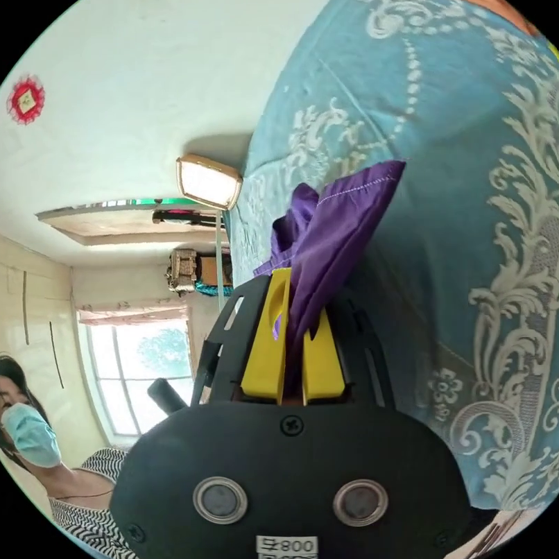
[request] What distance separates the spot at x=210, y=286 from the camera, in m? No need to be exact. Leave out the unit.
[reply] 2.97
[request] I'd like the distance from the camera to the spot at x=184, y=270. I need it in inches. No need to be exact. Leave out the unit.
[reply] 103
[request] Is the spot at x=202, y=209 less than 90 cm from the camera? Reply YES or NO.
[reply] NO
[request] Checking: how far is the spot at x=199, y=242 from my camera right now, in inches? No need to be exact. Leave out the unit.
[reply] 98
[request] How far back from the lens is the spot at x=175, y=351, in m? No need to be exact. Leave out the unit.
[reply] 3.52
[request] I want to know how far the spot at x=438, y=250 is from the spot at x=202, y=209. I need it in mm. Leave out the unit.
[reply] 1621
